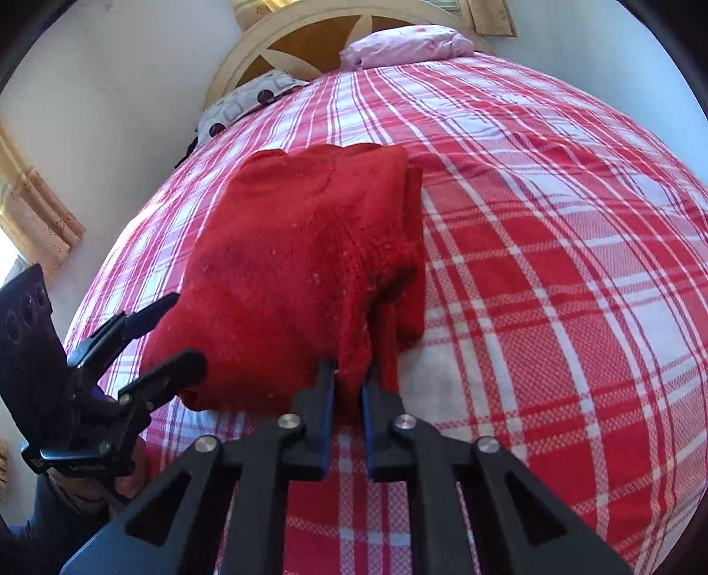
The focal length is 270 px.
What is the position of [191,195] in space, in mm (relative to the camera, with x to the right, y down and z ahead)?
(-326, -226, 473)

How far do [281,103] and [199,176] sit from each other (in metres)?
0.513

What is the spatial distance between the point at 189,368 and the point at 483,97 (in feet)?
1.857

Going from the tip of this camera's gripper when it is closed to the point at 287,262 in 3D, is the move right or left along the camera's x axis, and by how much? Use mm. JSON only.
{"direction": "left", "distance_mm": 30}

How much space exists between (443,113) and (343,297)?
0.389 metres

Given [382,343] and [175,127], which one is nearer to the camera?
[382,343]

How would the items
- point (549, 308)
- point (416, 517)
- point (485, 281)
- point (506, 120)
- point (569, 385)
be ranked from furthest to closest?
1. point (506, 120)
2. point (485, 281)
3. point (549, 308)
4. point (569, 385)
5. point (416, 517)

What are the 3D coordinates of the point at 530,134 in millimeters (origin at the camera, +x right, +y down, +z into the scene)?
(235, -214, 235)

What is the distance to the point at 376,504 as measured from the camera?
3.83 inches

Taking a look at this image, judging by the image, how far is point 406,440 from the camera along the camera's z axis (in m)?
0.070

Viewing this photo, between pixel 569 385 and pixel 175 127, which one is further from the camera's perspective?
pixel 175 127

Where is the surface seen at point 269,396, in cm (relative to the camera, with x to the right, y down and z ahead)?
(-3.8, 4.7, 12.6)

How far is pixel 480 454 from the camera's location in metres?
0.062

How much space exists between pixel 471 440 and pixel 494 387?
0.027 metres

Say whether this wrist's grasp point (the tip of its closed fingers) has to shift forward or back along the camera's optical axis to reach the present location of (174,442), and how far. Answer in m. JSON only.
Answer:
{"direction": "forward", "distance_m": 0.025}

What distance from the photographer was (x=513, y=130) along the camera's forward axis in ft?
0.811

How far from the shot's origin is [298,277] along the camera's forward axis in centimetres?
12.6

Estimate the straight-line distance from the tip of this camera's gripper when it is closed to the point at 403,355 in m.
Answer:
0.030

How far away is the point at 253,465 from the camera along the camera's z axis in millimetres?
56

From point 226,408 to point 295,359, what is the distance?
0.245 feet

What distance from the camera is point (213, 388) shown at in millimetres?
128

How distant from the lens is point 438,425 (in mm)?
109

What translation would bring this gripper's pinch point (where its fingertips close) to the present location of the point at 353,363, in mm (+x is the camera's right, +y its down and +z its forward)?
(2, -13, -26)

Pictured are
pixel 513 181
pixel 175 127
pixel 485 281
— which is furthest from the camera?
pixel 175 127

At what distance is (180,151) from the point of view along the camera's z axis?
4.819 ft

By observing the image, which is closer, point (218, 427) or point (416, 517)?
point (416, 517)
